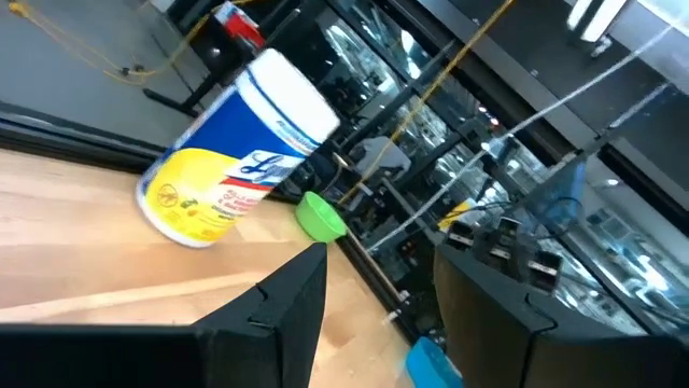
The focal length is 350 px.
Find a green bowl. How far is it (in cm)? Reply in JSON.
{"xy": [319, 220], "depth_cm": 69.3}
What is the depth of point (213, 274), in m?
0.382
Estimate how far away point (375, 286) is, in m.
0.782
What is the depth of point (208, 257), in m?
0.396
